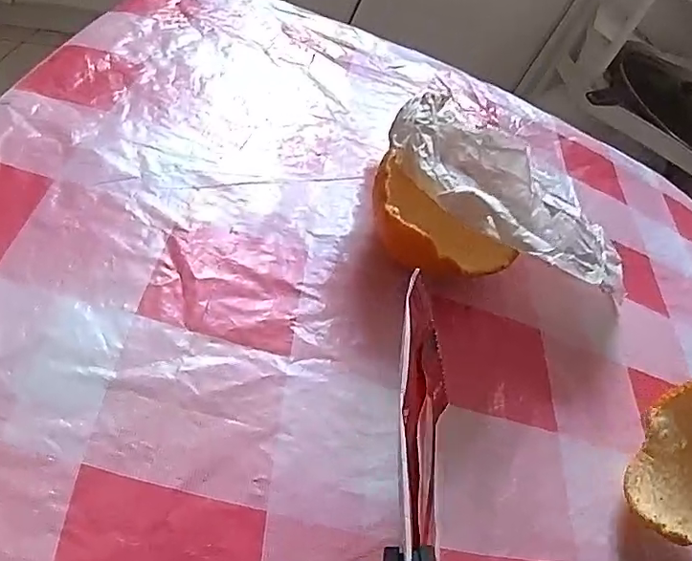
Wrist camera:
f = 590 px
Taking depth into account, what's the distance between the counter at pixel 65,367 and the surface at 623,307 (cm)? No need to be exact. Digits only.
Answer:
27
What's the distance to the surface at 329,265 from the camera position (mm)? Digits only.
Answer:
234
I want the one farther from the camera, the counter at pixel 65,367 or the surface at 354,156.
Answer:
surface at 354,156
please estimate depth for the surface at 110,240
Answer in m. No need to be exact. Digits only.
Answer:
0.20
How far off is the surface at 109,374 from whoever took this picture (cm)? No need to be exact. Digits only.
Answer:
17
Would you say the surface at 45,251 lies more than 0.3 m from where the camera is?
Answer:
no
